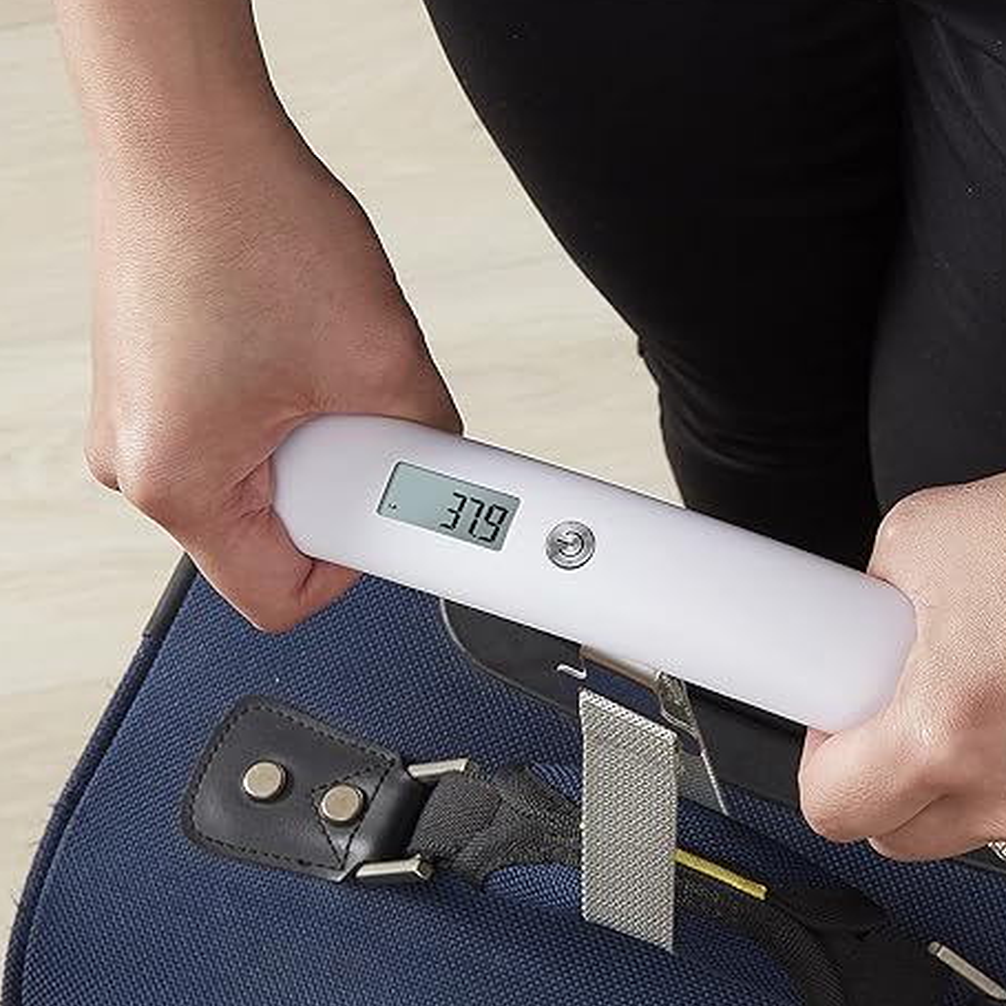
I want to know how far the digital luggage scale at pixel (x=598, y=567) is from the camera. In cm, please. 65.5 cm
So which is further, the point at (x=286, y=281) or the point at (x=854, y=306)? the point at (x=854, y=306)
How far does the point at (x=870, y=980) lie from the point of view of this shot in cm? 73.4 cm
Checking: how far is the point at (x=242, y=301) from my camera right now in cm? 66.7 cm
